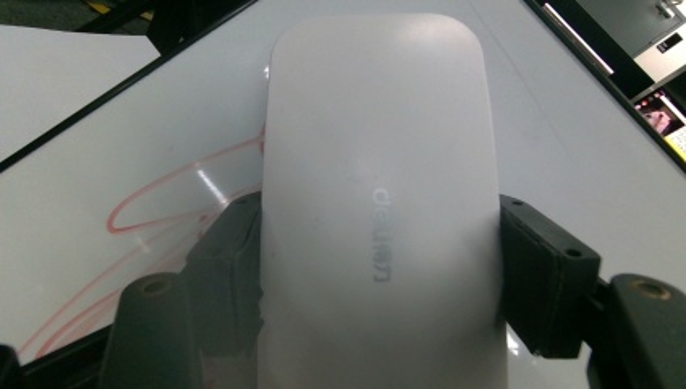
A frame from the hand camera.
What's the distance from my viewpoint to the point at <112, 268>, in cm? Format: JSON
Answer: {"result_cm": 11.5}
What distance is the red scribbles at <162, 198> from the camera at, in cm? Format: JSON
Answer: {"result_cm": 11.8}
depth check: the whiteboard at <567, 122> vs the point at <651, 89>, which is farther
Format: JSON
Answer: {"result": "point at <651, 89>"}
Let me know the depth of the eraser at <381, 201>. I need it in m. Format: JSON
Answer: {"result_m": 0.087}
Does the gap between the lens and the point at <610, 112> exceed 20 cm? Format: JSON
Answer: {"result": false}
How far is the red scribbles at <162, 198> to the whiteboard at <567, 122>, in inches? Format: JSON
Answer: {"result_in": 5.7}
